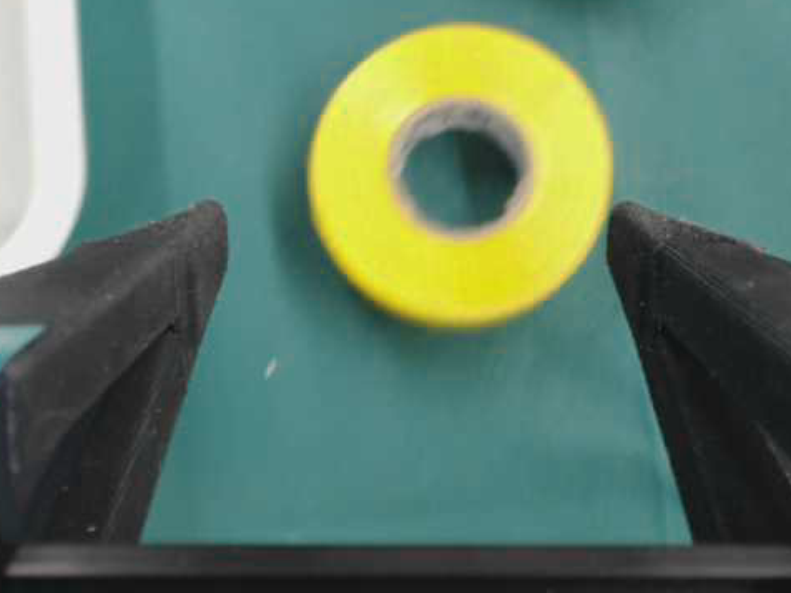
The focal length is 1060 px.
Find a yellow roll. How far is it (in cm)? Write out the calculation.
Location: (494, 82)
Edges: (352, 282), (567, 67)
Size in pixels = √((567 − 352)² + (282 − 67)²) = 304 px
Physical size ≈ 7.7 cm
Depth = focal length × physical size / size in pixels = 1060 × 7.7 / 304 = 26.8 cm
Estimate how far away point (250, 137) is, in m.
0.28
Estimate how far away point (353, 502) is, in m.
0.26
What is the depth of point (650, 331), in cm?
13.9
